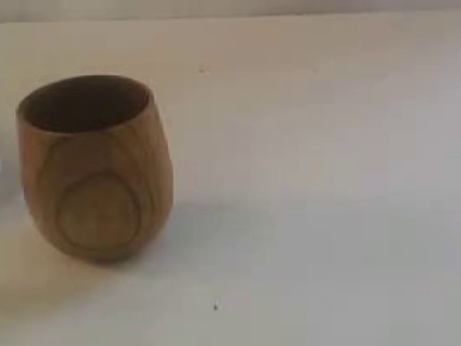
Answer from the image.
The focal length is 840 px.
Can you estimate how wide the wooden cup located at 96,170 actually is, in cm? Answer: 7.9 cm
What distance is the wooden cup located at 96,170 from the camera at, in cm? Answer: 42.1 cm
